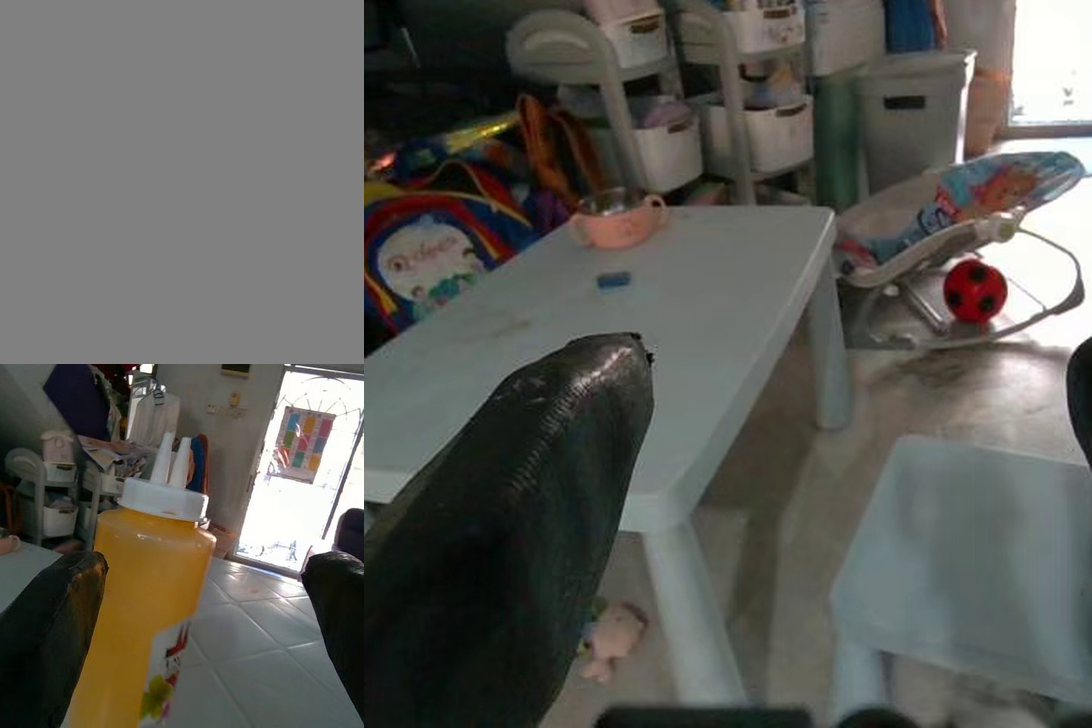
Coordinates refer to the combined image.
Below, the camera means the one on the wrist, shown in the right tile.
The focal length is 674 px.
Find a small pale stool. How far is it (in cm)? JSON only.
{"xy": [982, 570], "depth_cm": 67.0}
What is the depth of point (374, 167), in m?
1.16
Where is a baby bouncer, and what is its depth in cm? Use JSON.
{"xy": [965, 233], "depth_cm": 137.8}
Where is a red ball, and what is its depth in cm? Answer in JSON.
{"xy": [977, 290], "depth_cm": 143.4}
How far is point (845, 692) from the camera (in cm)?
70.8
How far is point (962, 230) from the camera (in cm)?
137.3
